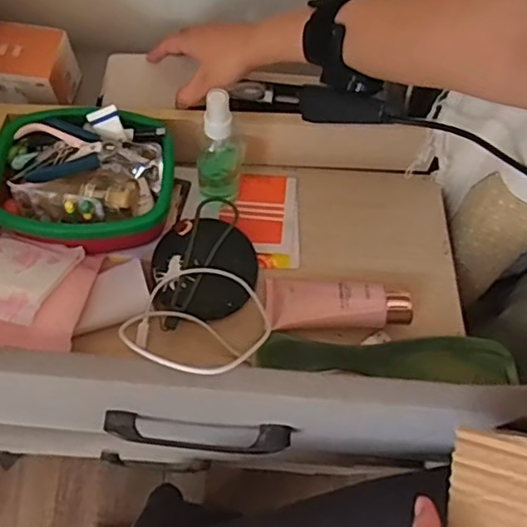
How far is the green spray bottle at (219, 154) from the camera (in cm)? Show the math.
Edges: (224, 90), (213, 203)
True size: about 9.9 cm
Size in the image = sqrt((224 - 213)^2 + (203 - 90)^2) = 114 px
Focal length: about 590 px
Depth = focal length * true size / size in the image = 590 * 9.9 / 114 = 51.2 cm
